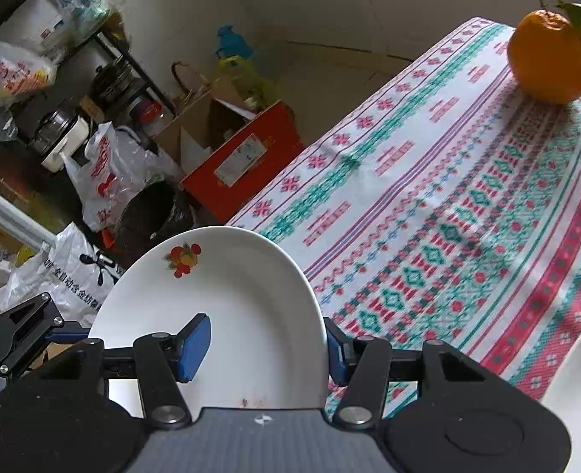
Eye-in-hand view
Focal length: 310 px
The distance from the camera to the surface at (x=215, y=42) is 138.3 cm.
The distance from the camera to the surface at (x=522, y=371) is 11.8 cm.
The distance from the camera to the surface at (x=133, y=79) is 114.0 cm.
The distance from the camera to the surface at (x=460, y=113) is 21.3 cm.
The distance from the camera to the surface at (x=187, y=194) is 84.0 cm.
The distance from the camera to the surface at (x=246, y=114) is 77.7 cm.
